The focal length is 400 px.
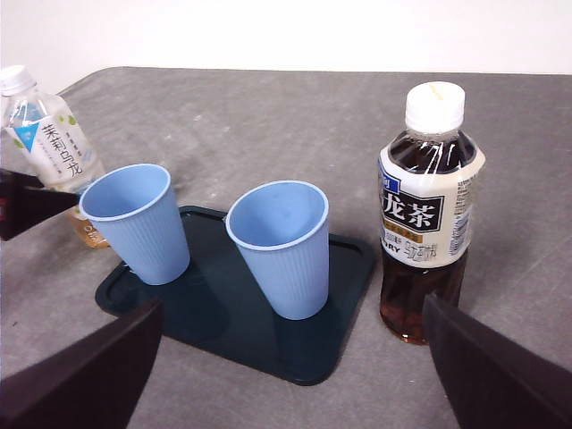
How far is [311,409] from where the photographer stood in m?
0.31

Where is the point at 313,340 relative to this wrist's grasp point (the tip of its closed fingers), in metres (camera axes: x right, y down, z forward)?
(0.016, 0.079, 0.223)

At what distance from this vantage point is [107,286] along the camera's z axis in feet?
1.41

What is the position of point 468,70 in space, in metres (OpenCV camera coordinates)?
(0.285, -0.233, 0.658)

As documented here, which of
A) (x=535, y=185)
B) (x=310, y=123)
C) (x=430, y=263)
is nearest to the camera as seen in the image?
(x=430, y=263)

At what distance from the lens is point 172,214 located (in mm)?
384

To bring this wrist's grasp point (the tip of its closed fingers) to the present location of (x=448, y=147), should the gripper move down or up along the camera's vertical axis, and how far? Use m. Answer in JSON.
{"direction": "up", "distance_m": 0.066}

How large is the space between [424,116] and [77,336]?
14.65 inches

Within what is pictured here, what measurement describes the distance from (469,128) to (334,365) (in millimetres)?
382

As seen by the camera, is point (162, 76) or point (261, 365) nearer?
point (261, 365)

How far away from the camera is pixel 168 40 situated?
830 mm

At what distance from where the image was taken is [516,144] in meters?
0.50

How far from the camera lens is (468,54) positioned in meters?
0.64

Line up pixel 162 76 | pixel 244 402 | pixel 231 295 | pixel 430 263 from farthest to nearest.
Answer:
pixel 162 76 → pixel 231 295 → pixel 244 402 → pixel 430 263

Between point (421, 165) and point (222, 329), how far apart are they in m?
0.24

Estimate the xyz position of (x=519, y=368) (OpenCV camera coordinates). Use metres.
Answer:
(0.045, 0.031, 0.080)

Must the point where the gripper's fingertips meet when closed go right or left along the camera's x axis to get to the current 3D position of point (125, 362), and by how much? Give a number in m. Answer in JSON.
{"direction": "left", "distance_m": 0.042}

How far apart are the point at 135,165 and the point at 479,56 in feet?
1.79

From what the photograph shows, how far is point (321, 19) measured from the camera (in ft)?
2.26

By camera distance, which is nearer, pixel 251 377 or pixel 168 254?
pixel 251 377

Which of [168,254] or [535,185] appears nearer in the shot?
[168,254]

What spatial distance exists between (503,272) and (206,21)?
0.68 m

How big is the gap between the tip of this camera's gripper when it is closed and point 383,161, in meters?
0.15

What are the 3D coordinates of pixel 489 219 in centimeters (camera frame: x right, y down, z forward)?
(20.4, 0.6, 42.1)

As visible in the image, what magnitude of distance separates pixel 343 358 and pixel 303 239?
0.378 ft

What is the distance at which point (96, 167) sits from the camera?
445 millimetres

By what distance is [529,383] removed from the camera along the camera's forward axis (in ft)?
0.25
